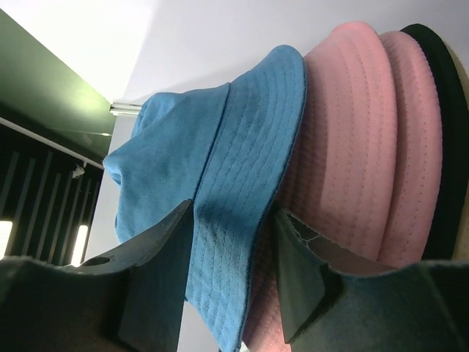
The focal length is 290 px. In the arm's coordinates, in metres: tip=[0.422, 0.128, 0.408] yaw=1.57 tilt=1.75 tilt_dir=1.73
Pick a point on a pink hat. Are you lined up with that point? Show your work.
Pink hat: pixel (418, 175)
Spot straight below the gripper: (230, 209)
Offset right in the picture ≈ 0.017 m
Offset up in the picture ≈ -0.032 m (measured parallel to the ground, though from here the point appears above the landing spot)
Picture right, in the arm's axes = (cos(yaw), sin(yaw)) = (cos(1.57), sin(1.57)) = (0.001, 1.000)
Picture up, in the arm's axes = (-sin(yaw), cos(yaw)) = (-1.000, 0.001)
Move = offset right × picture right + offset up × picture up = 0.017 × (0.001, 1.000) + (-0.032) × (-1.000, 0.001) = (0.032, 0.017) m
Goal = tip + move = (0.422, 0.128) + (0.032, 0.017) = (0.454, 0.145) m
Distance to move = √(0.032² + 0.017²) = 0.036 m
Lined up (within 0.02 m)? 0.036 ≥ 0.02, so no
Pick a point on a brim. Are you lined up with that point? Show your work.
Brim: pixel (253, 146)
Spot straight below the gripper: (230, 209)
Offset right in the picture ≈ 0.028 m
Offset up in the picture ≈ -0.020 m (measured parallel to the ground, though from here the point appears above the landing spot)
Picture right, in the arm's axes = (cos(yaw), sin(yaw)) = (cos(1.57), sin(1.57)) = (0.001, 1.000)
Picture up, in the arm's axes = (-sin(yaw), cos(yaw)) = (-1.000, 0.001)
Move = offset right × picture right + offset up × picture up = 0.028 × (0.001, 1.000) + (-0.020) × (-1.000, 0.001) = (0.020, 0.028) m
Goal = tip + move = (0.422, 0.128) + (0.020, 0.028) = (0.442, 0.156) m
Distance to move = √(0.020² + 0.028²) = 0.034 m
Lined up (within 0.02 m)? 0.034 ≥ 0.02, so no
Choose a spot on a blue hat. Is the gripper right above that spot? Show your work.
Blue hat: pixel (214, 147)
Spot straight below the gripper: (230, 209)
Offset right in the picture ≈ 0.030 m (measured parallel to the ground, though from here the point appears left of the landing spot)
Offset up in the picture ≈ -0.011 m (measured parallel to the ground, though from here the point appears above the landing spot)
Picture right, in the arm's axes = (cos(yaw), sin(yaw)) = (cos(1.57), sin(1.57)) = (0.001, 1.000)
Picture up, in the arm's axes = (-sin(yaw), cos(yaw)) = (-1.000, 0.001)
Move = offset right × picture right + offset up × picture up = 0.030 × (0.001, 1.000) + (-0.011) × (-1.000, 0.001) = (0.011, 0.030) m
Goal = tip + move = (0.422, 0.128) + (0.011, 0.030) = (0.433, 0.158) m
Distance to move = √(0.011² + 0.030²) = 0.032 m
Lined up (within 0.02 m)? 0.032 ≥ 0.02, so no
